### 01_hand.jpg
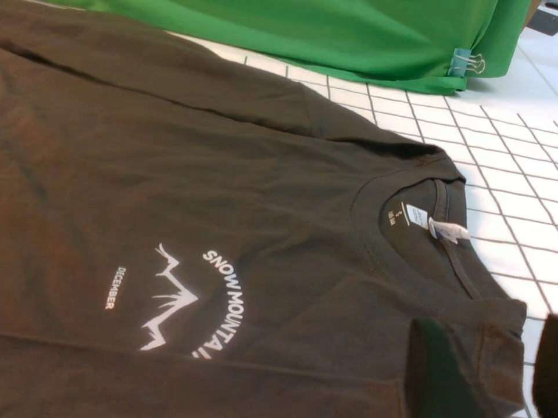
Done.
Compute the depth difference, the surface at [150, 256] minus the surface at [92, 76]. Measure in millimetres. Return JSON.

{"value_mm": -159}

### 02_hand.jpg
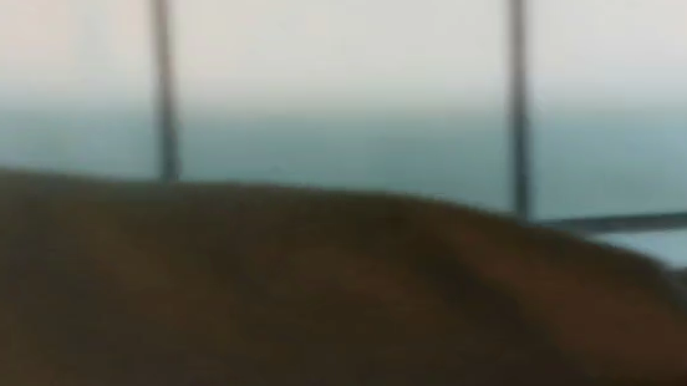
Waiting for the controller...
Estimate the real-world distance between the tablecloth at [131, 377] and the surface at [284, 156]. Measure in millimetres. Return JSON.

{"value_mm": 37}

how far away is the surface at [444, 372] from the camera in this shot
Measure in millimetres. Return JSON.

{"value_mm": 152}

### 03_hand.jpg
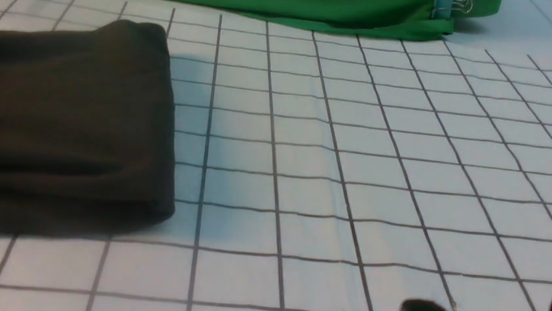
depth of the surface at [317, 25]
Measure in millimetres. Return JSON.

{"value_mm": 622}

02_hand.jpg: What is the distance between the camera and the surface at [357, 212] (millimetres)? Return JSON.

{"value_mm": 151}

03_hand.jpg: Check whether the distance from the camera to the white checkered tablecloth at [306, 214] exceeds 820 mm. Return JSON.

{"value": false}

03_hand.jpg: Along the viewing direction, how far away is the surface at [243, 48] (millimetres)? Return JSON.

{"value_mm": 552}

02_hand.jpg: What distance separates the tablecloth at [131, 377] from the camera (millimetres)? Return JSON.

{"value_mm": 154}

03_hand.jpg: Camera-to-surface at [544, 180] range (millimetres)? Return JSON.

{"value_mm": 444}

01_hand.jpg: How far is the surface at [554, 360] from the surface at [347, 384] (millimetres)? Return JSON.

{"value_mm": 195}

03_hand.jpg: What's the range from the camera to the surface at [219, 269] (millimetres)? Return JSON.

{"value_mm": 325}

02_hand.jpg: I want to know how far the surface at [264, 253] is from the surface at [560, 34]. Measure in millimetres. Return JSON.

{"value_mm": 50}

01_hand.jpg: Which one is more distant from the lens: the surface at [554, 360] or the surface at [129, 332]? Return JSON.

{"value": "surface at [129, 332]"}

